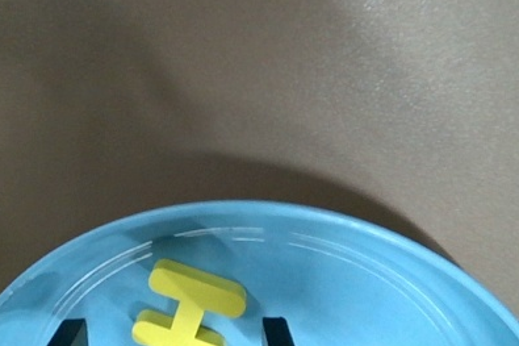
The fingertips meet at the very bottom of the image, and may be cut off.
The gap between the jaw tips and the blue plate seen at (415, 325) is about 7.8 cm.
